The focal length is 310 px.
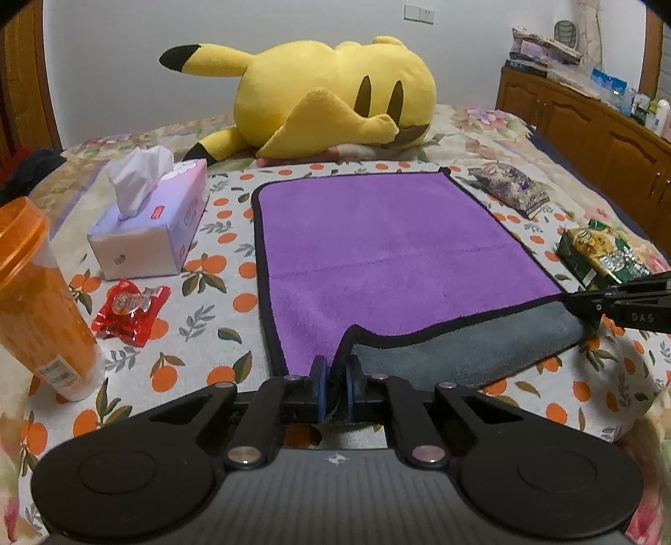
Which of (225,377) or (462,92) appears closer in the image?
(225,377)

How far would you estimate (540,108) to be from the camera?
46.36 inches

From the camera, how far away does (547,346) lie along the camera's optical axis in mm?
205

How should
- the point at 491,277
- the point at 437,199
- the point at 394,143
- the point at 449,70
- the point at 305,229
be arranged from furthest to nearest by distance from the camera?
the point at 449,70
the point at 394,143
the point at 437,199
the point at 305,229
the point at 491,277

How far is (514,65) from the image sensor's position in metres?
1.236

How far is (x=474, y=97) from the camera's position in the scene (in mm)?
1477

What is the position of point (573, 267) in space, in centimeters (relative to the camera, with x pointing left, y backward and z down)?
(-27.2, -28.7, -2.6)

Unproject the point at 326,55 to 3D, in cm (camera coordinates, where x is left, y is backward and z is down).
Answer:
(2.4, -44.0, -41.9)

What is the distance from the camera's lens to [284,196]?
0.361 m

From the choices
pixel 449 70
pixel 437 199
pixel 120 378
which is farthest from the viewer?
pixel 449 70

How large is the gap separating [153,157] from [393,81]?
0.424m

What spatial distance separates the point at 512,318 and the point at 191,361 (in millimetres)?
249

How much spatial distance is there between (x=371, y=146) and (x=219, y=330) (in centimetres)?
47.3

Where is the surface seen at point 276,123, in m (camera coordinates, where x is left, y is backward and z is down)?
(0.103, -0.449, -0.272)

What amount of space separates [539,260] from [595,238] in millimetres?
93

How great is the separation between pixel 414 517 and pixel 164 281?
27.7 centimetres

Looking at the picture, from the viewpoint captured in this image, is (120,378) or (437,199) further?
(437,199)

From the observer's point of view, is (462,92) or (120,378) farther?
(462,92)

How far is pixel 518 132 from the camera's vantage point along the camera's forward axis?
2.538ft

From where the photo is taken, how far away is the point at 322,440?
0.545ft

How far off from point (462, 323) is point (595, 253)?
0.210m

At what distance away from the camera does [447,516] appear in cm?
4.1

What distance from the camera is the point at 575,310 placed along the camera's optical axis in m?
0.225
